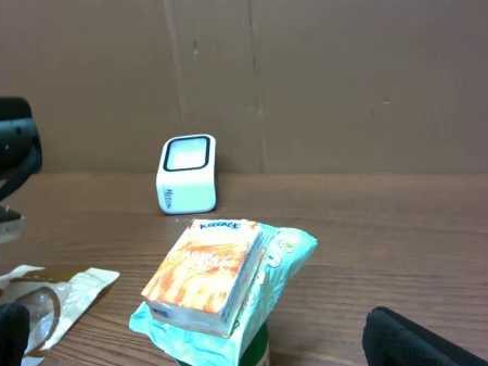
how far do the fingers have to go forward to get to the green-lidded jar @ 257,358 8.5 cm.
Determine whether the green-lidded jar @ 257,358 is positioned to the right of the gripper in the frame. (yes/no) Yes.
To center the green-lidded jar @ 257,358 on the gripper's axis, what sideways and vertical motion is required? Right: 3.7 cm / down: 11.4 cm.
